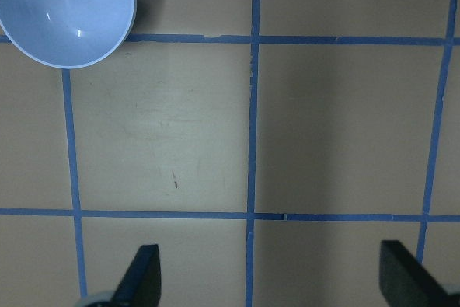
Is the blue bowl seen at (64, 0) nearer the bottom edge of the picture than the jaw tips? No.
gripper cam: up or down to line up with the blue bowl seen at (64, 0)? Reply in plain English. Looks like up.
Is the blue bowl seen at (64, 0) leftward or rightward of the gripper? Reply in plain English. I'd say left.
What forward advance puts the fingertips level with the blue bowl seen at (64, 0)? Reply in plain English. 283 millimeters ahead.
